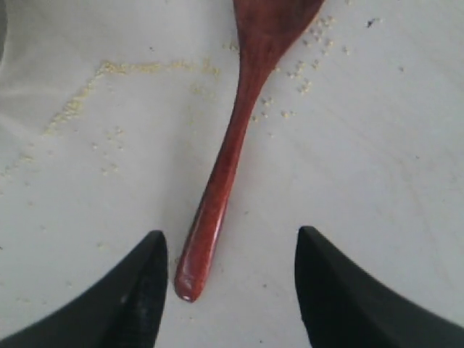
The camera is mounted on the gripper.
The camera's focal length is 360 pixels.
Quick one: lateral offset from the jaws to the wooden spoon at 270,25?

1.9 centimeters right, approximately.

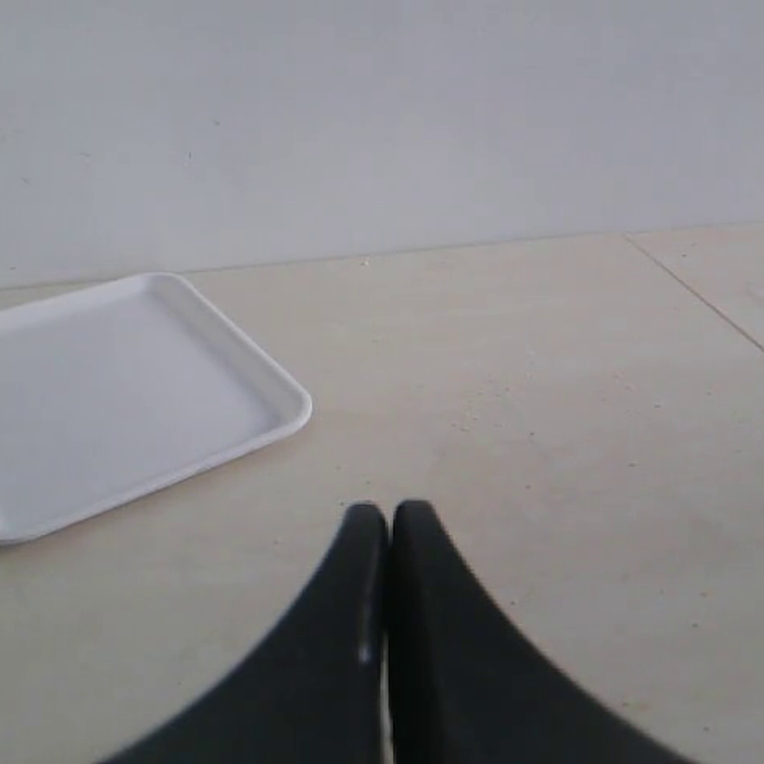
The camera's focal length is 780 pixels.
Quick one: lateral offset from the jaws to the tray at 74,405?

19.8 centimeters left, approximately.

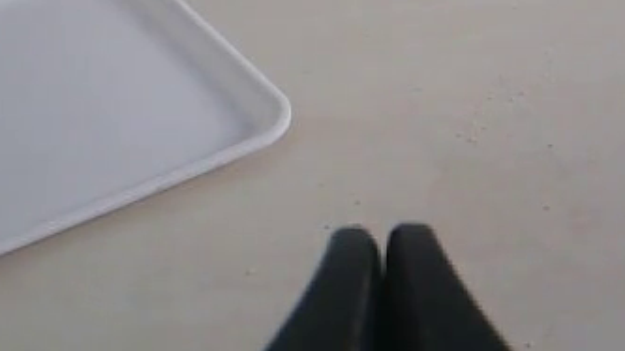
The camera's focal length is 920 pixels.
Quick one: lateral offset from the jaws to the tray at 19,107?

19.4 centimeters left, approximately.

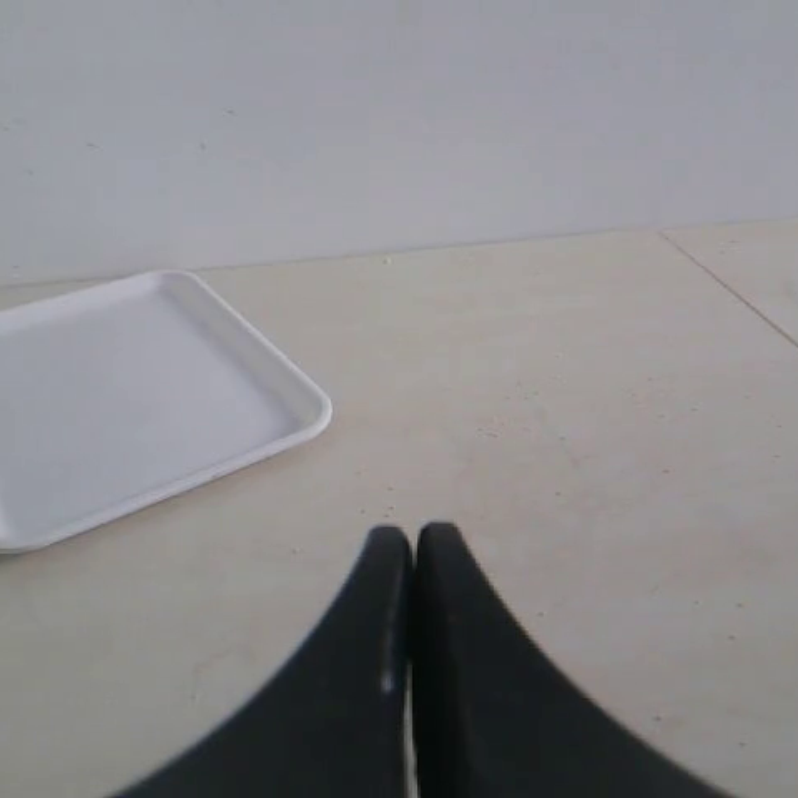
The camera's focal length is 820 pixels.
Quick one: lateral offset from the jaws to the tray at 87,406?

19.6 centimeters left, approximately.

